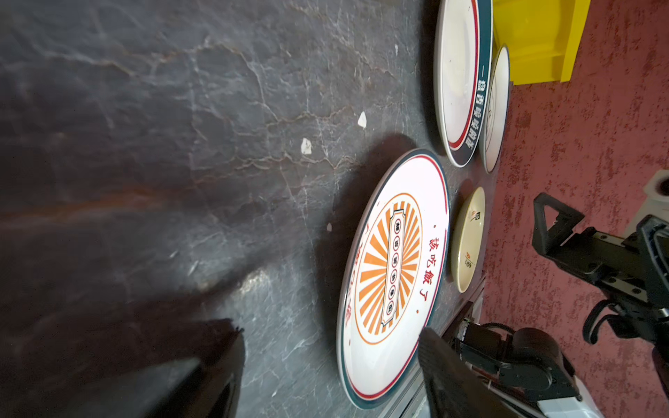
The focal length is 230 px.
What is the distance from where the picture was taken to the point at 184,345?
0.269 feet

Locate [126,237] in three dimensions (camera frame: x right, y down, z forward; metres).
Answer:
(-0.058, 0.008, 0.067)

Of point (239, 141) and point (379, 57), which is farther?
point (379, 57)

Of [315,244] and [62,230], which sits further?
[315,244]

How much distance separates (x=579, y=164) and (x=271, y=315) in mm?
767

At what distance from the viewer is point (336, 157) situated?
5.04 inches

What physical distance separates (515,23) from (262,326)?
0.466 m

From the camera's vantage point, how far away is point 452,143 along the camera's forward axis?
25.1cm

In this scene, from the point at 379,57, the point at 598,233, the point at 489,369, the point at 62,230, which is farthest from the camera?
the point at 489,369

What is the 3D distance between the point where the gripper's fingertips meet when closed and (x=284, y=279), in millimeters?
34

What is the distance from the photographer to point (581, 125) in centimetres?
54.9

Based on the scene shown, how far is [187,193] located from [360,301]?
12.0cm

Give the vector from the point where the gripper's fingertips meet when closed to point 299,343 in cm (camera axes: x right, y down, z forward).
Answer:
(-1.6, 1.6, 3.0)

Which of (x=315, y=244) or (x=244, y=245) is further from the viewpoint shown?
(x=315, y=244)

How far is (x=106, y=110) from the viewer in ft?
0.198

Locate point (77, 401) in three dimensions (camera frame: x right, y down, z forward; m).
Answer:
(-0.069, 0.049, 0.063)

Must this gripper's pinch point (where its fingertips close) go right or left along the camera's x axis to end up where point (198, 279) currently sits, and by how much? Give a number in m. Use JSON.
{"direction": "left", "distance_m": 0.046}

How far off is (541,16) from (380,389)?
45.4cm

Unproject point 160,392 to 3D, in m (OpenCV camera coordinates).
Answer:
(-0.057, 0.057, 0.078)

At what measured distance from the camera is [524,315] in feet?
2.049

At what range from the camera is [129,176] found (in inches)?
2.57

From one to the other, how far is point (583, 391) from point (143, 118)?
1.781ft

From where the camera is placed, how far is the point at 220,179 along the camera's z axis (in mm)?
84

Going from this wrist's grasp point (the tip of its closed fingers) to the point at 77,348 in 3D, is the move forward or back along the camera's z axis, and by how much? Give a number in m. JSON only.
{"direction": "back", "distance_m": 0.032}

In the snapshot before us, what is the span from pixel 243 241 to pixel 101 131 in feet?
0.168

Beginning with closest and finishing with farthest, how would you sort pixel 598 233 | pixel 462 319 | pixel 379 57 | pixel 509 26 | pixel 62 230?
1. pixel 62 230
2. pixel 379 57
3. pixel 598 233
4. pixel 509 26
5. pixel 462 319

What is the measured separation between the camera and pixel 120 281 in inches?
2.63
